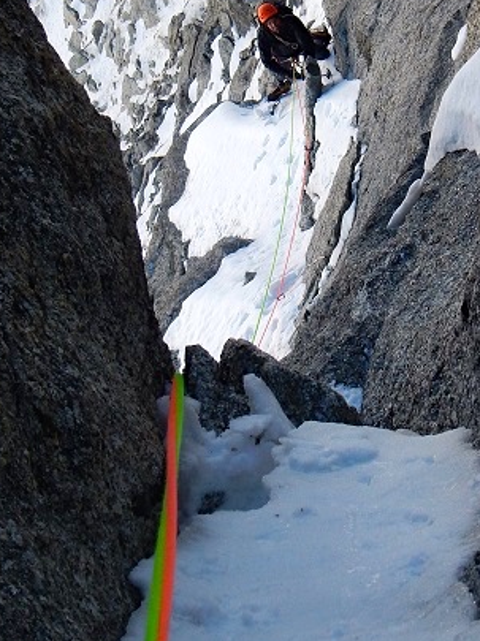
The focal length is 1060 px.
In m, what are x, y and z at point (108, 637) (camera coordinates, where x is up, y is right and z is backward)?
(-1.06, -0.44, -3.76)

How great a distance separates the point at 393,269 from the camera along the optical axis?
8.81 meters

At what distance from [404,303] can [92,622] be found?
484 centimetres

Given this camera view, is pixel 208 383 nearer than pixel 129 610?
No

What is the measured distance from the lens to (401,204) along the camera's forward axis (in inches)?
389

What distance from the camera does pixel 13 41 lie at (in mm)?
4566

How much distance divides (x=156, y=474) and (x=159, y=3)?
27392 millimetres

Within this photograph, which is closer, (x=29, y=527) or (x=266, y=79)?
(x=29, y=527)

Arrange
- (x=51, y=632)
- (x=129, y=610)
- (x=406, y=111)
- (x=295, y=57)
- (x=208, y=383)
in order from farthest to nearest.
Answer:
(x=295, y=57), (x=406, y=111), (x=208, y=383), (x=129, y=610), (x=51, y=632)

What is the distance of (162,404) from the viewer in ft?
17.1

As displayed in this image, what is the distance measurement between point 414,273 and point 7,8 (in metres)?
4.56

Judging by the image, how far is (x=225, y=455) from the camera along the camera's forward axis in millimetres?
5391

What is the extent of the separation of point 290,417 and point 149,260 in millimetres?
16804

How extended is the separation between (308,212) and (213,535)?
12.7 meters

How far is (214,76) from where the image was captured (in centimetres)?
2518

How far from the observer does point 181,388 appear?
5554mm

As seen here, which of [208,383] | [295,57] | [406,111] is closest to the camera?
[208,383]

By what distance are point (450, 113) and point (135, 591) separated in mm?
5754

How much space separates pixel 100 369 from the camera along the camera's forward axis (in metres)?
4.35

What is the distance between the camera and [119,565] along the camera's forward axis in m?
4.11

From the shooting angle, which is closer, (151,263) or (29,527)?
(29,527)

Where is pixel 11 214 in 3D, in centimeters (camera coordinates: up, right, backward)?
(40, -86, -405)

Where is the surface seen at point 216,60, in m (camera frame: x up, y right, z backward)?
(6.32, -0.59, -25.38)
